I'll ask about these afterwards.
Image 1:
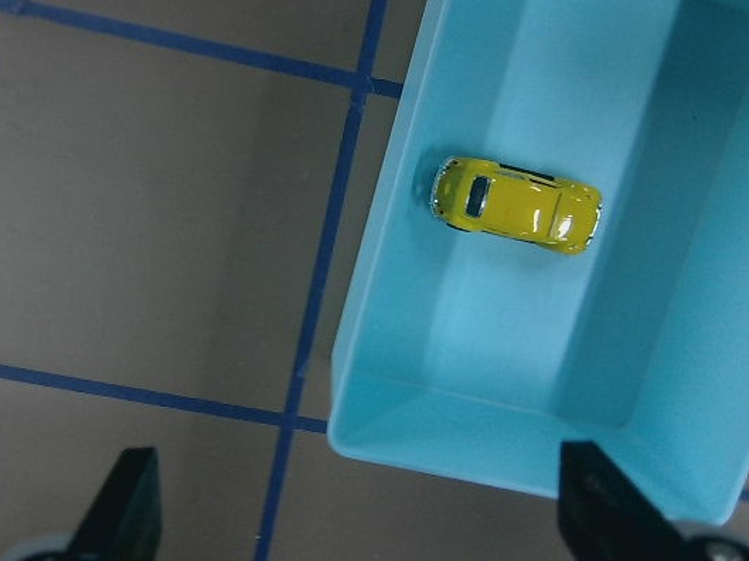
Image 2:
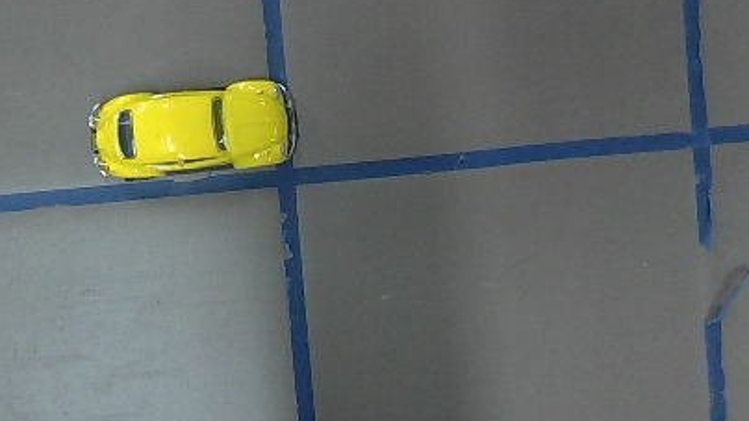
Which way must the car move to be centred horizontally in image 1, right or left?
left
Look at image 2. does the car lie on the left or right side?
left
